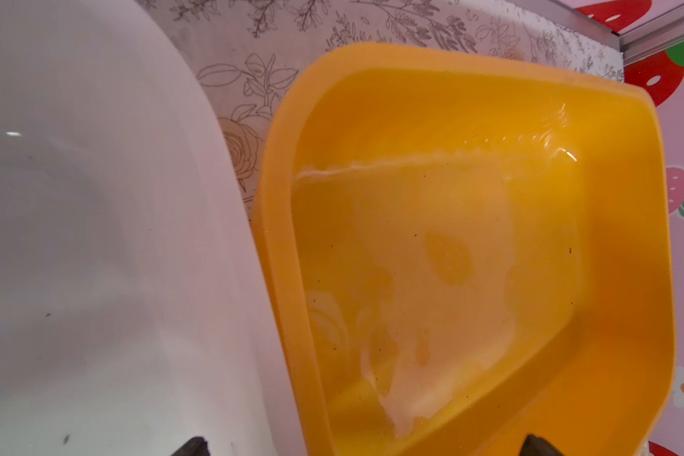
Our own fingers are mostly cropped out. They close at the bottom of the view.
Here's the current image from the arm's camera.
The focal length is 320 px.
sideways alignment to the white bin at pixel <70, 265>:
10.4 cm left
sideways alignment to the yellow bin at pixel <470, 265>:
6.9 cm right
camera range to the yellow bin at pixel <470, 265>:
22.7 cm
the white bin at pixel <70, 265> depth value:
11.1 cm
